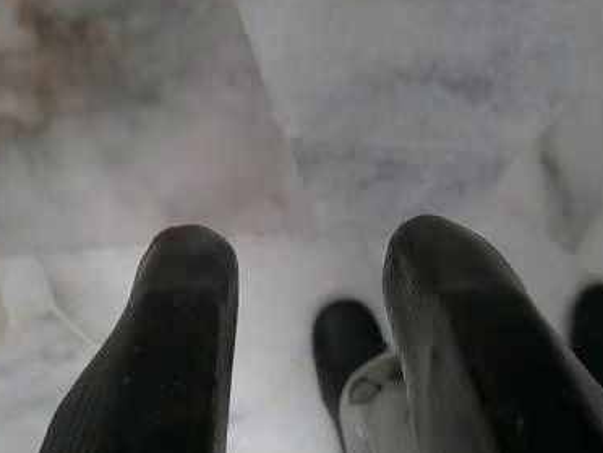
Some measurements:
what is distance of the spot at (273,328) to the camera
The depth is 0.636 meters.
I want to know how far the spot at (153,150) is from the camera.
That's 0.632 meters.
Could you tell me how far apart the spot at (153,150) and the spot at (39,122) really are?
Around 0.117 meters, point to point.
How far away does the spot at (294,411) sit from the point where this was shot?
It's about 0.639 meters away.
Need depth of the spot at (98,125) from the camera.
Roughly 0.631 meters from the viewpoint.
